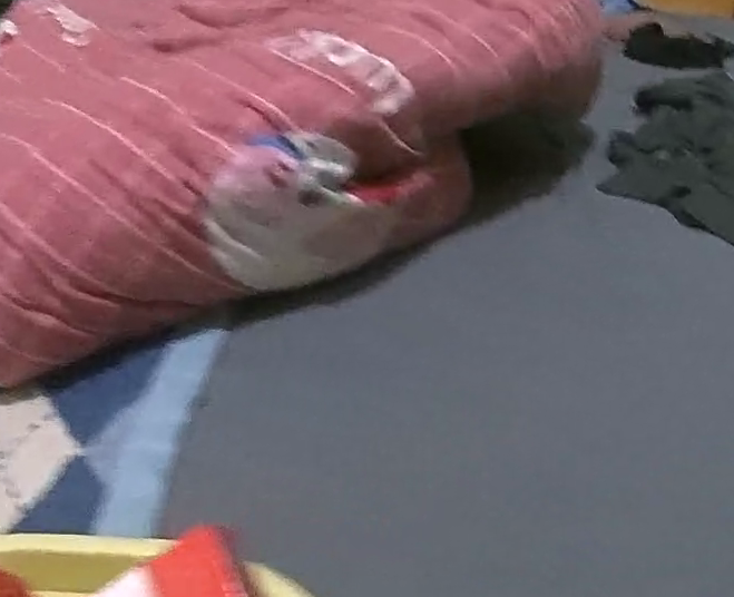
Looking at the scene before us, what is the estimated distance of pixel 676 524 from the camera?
0.271m

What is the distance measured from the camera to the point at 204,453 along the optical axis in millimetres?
351

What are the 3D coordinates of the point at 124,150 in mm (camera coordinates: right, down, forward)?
(-157, -97, 418)

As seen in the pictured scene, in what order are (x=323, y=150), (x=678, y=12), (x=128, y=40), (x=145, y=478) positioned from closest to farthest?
(x=145, y=478) < (x=323, y=150) < (x=128, y=40) < (x=678, y=12)

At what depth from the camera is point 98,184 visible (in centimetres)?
41.3

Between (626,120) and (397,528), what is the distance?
60.6 centimetres

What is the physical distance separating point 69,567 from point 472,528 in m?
0.182

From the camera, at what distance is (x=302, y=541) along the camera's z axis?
296mm

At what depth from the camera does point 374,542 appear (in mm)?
290

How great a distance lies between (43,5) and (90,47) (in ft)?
0.606

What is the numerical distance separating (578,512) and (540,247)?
246 millimetres

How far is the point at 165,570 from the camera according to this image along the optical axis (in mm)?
233

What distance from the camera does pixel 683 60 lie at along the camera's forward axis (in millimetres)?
991

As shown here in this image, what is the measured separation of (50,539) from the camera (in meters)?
0.273

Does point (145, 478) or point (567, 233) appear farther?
point (567, 233)

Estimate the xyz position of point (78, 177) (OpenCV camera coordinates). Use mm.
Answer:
(-187, -82, 413)

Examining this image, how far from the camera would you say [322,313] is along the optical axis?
0.447 m

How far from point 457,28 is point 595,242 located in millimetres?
190

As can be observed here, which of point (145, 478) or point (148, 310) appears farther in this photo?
point (148, 310)

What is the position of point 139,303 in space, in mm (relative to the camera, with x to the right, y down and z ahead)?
(-151, -2, 442)

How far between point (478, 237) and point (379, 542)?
0.919ft

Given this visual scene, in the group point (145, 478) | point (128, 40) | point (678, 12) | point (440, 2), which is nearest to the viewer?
point (145, 478)
